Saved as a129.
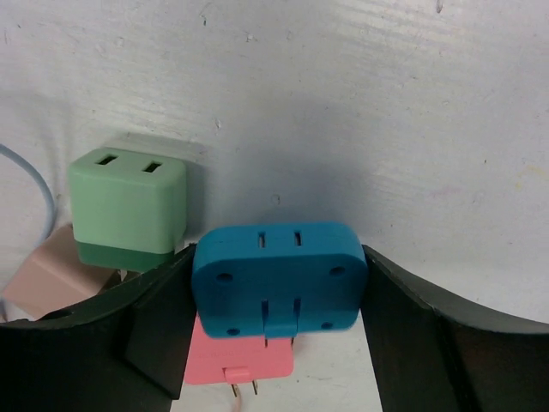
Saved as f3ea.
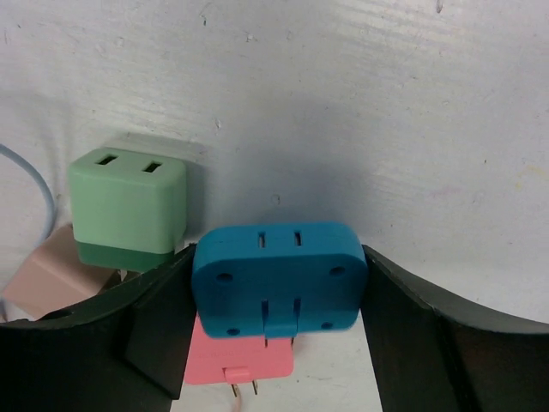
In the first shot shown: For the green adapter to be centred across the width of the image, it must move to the right.
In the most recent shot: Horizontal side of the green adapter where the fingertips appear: right
